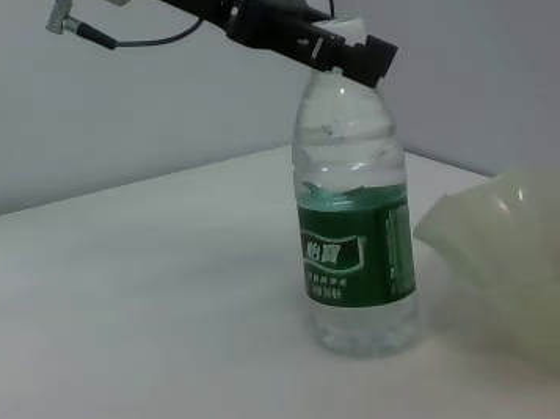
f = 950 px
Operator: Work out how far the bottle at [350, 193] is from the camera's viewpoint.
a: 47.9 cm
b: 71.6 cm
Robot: a: 47.9 cm
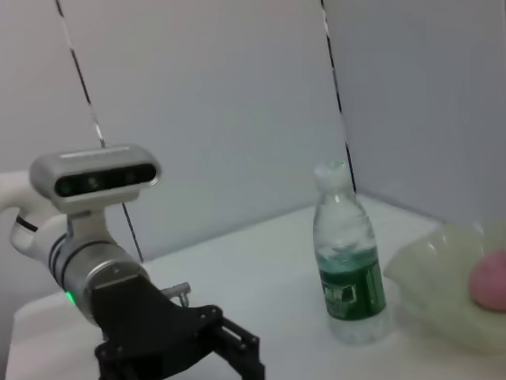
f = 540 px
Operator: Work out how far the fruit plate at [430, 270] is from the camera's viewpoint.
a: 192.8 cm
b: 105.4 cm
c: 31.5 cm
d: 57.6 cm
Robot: d: 57.6 cm
